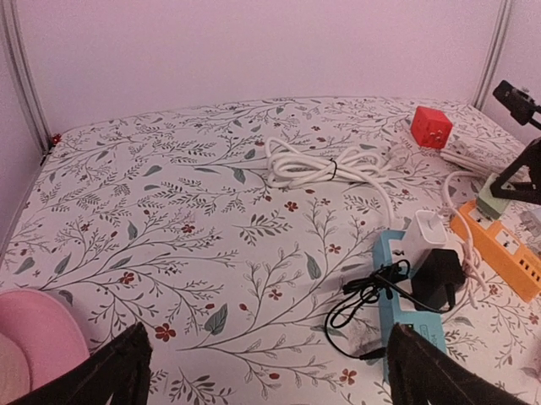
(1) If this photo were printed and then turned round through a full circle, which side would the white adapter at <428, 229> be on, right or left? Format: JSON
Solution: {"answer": "right"}
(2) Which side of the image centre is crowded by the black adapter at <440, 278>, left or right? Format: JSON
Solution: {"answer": "right"}
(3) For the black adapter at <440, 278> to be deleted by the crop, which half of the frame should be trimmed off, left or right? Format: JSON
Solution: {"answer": "right"}
